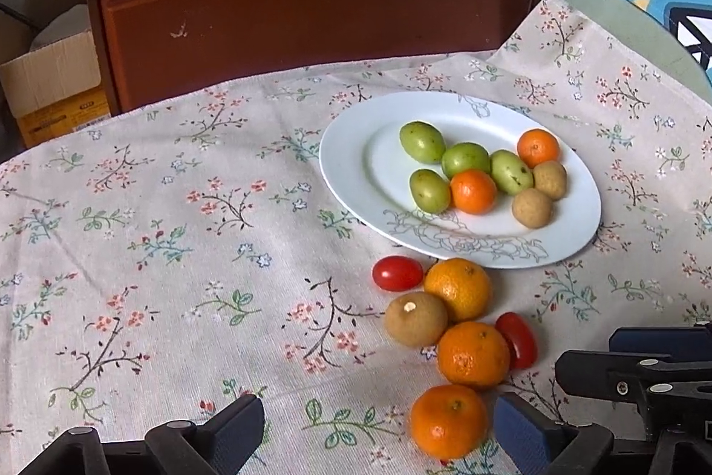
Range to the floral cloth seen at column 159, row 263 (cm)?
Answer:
around 24 cm
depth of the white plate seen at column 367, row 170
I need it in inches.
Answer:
around 12 in
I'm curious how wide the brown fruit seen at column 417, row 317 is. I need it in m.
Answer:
around 0.03 m
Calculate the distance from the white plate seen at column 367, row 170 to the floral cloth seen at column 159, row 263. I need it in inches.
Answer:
around 6 in
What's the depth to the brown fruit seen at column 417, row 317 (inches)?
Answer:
around 8 in
